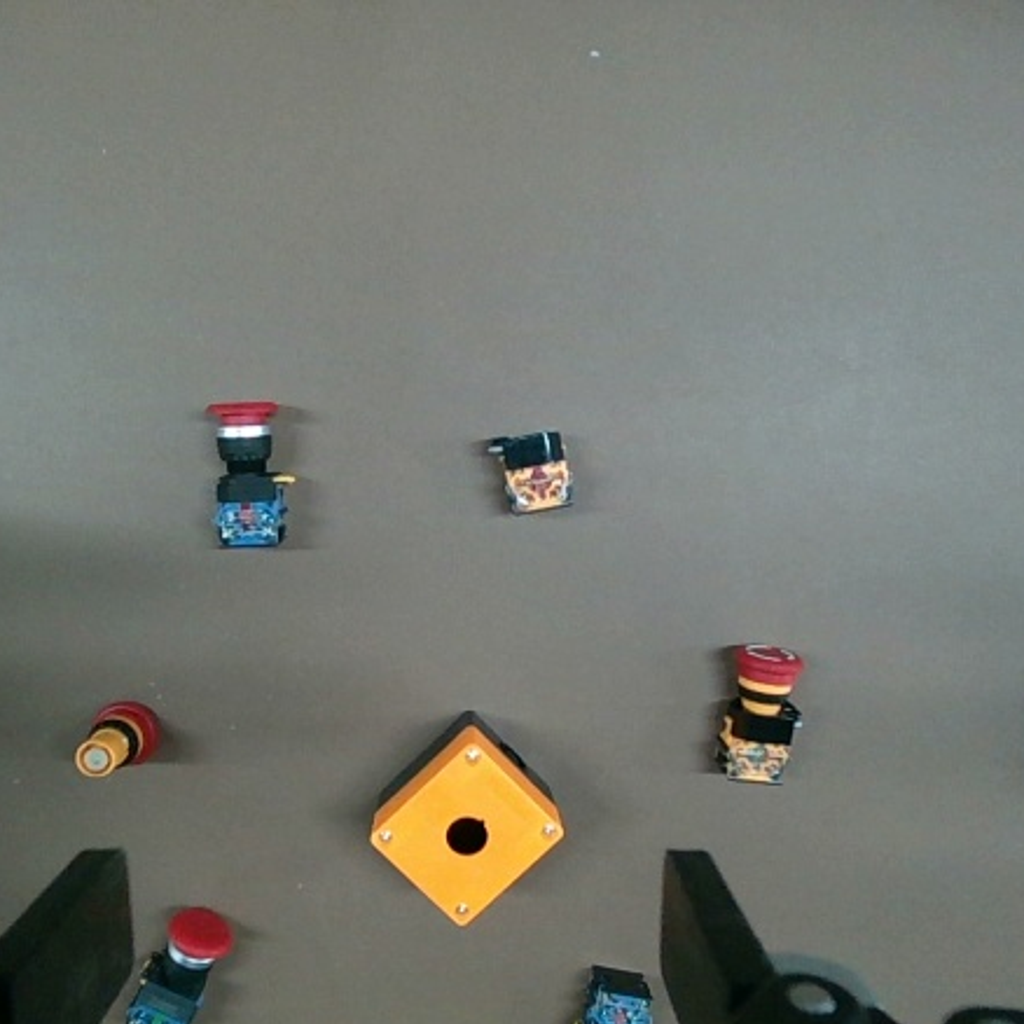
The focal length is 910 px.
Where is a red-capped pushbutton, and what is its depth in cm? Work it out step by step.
Position in the image: (197, 929)
Edge pixels: (169, 937), (232, 937)
Size in the image = 232 − 169 = 63 px
True size ≈ 3.6 cm
Depth = focal length × true size ÷ size in the image = 910 × 3.6 ÷ 63 = 52.0 cm
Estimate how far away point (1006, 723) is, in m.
0.541
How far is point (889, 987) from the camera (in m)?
0.562
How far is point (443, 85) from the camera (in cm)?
48.4
